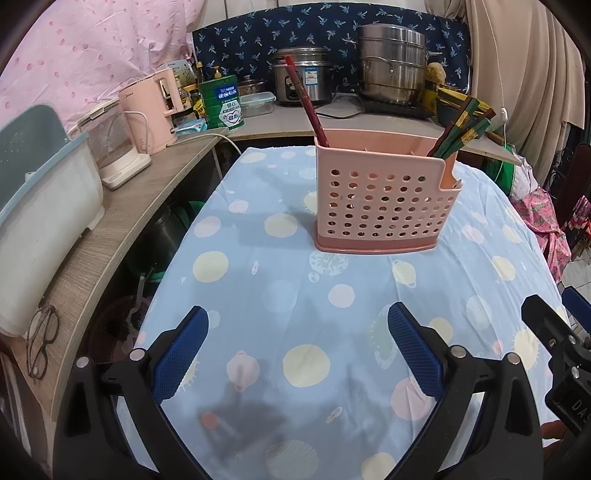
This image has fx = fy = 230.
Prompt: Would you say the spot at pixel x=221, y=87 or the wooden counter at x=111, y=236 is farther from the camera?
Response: The spot at pixel x=221, y=87.

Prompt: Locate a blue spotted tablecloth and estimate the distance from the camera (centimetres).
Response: x=281, y=281, 27.3 cm

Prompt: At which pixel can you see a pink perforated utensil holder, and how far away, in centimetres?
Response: x=384, y=199, 23.6 cm

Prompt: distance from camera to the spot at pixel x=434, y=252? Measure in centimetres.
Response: 28.6 cm.

